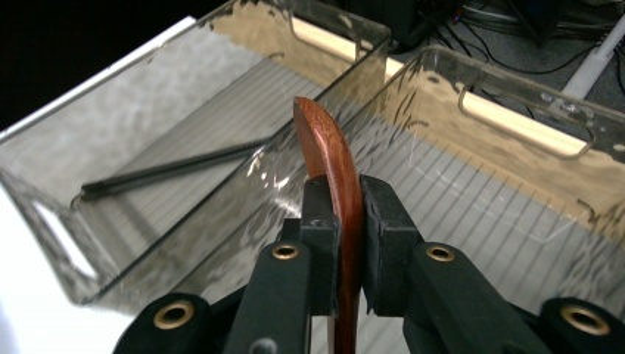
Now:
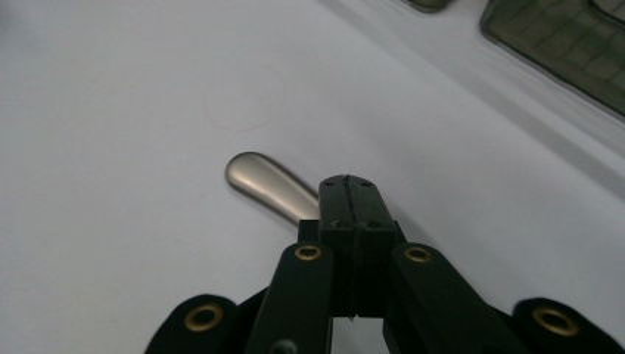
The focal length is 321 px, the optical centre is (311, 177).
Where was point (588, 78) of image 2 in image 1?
out of view
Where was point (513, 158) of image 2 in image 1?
out of view
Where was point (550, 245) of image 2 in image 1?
out of view
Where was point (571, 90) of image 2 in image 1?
out of view
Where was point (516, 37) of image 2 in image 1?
out of view
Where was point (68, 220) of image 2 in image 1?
out of view
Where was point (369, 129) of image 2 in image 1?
out of view
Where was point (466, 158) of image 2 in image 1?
out of view
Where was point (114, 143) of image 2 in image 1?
out of view
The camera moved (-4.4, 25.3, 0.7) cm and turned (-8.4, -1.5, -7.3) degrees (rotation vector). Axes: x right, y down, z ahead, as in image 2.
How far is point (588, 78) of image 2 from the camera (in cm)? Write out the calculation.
Same point in image 1: out of view, so can't triangulate
Estimated depth ≈ 12.7 cm
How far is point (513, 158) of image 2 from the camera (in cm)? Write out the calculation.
Same point in image 1: out of view, so can't triangulate
Estimated depth ≈ 12.2 cm
